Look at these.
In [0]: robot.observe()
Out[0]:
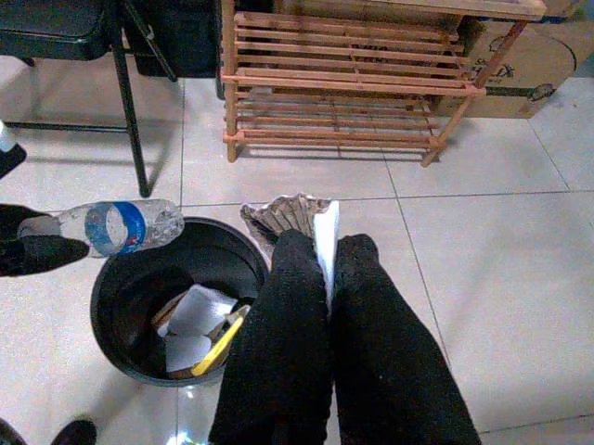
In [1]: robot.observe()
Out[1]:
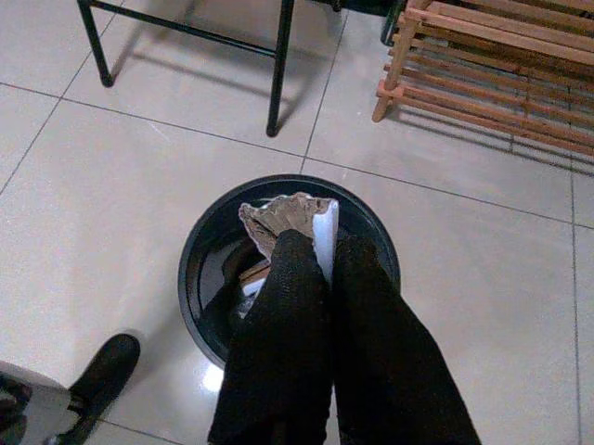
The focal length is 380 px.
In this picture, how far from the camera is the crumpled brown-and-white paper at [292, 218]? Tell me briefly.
101 millimeters from the camera.
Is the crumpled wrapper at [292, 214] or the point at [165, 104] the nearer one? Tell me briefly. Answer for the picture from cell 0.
That's the crumpled wrapper at [292, 214].
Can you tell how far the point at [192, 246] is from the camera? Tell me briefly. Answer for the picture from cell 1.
It's roughly 432 millimeters from the lens.
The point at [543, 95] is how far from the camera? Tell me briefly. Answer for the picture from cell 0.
Its depth is about 1081 millimeters.
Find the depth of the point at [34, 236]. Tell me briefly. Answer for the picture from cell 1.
Estimated at 701 millimeters.
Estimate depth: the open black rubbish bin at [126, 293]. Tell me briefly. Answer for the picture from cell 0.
614 millimeters.
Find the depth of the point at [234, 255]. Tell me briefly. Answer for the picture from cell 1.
That's 580 millimeters.
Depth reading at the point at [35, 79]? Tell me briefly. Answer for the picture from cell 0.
About 1021 millimeters.
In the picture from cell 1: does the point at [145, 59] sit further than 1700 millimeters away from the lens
no
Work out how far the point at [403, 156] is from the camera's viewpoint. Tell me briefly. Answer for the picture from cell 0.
That's 1033 millimeters.
